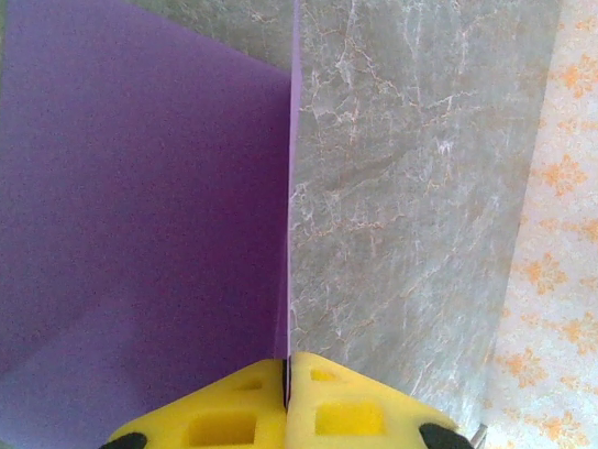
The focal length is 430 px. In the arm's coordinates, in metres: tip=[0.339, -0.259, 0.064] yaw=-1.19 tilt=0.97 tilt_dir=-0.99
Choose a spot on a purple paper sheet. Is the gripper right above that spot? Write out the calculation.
Purple paper sheet: pixel (137, 281)
Spot straight below the gripper: (165, 319)
Gap right in the image ≈ -0.006 m
Gap up in the image ≈ 0.013 m
Image right, in the arm's axes = (cos(yaw), sin(yaw)) = (cos(-1.19), sin(-1.19)) = (0.372, -0.928)
Image up, in the arm's axes = (-sin(yaw), cos(yaw)) = (0.928, 0.372)
Move = gap right * image right + gap up * image up = -0.006 * (0.372, -0.928) + 0.013 * (0.928, 0.372) = (0.010, 0.010) m
New position = tip + move = (0.339, -0.259) + (0.010, 0.010) = (0.349, -0.249) m
Distance to move = sqrt(0.010^2 + 0.010^2) = 0.014 m
Lined up (within 0.02 m)? 0.014 < 0.02, so yes
